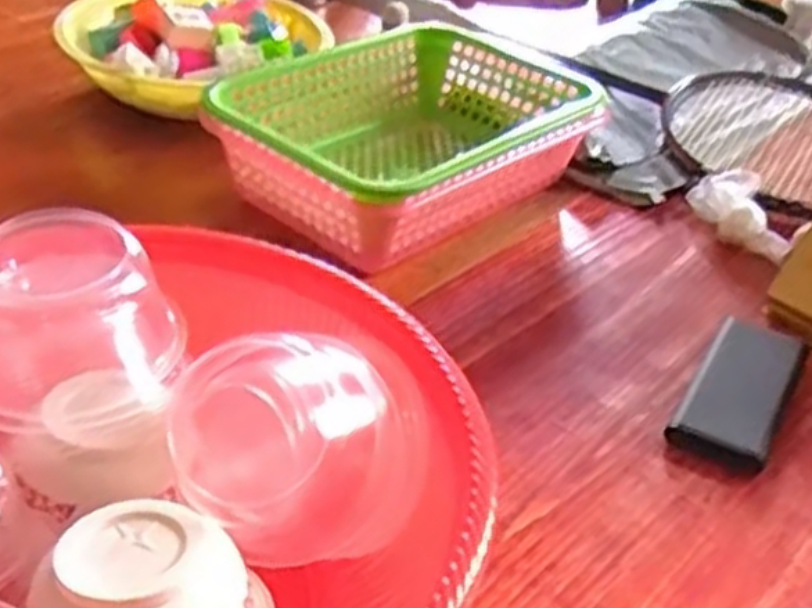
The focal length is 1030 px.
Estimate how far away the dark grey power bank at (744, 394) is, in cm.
69.2
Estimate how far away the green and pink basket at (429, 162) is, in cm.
85.1
